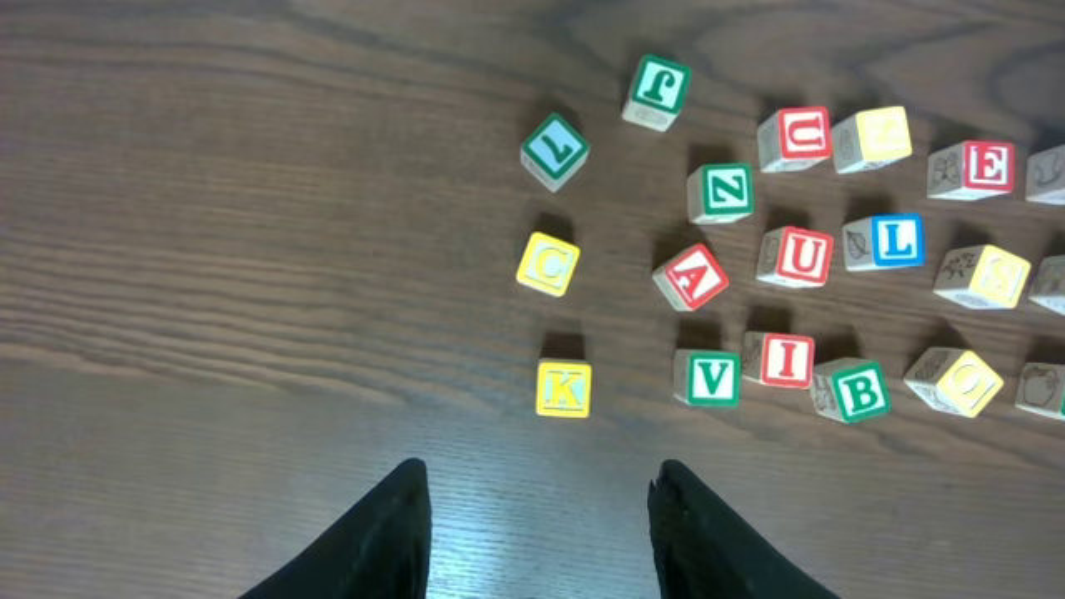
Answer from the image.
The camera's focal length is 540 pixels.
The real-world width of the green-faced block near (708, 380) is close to 0.037 metres.
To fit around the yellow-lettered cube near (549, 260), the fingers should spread 0.030 metres.
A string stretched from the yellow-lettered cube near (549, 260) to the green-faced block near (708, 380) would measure 0.114 metres.
